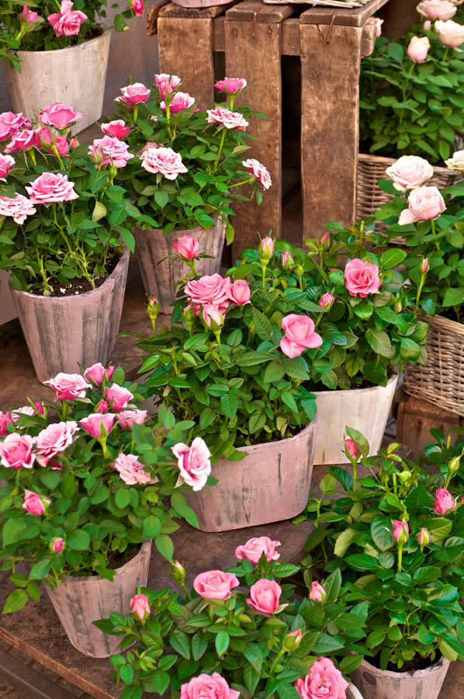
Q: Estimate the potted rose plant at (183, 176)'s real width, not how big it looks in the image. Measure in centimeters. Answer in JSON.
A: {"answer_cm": 18.6}
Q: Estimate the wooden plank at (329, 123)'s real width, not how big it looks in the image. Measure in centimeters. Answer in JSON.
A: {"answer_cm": 8.0}
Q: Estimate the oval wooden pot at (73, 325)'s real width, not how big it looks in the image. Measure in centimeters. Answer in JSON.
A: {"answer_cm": 13.8}
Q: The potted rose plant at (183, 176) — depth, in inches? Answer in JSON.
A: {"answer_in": 59.5}
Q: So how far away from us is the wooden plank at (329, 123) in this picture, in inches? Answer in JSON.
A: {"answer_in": 64.7}
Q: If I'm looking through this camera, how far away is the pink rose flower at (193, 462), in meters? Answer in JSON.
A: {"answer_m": 1.116}
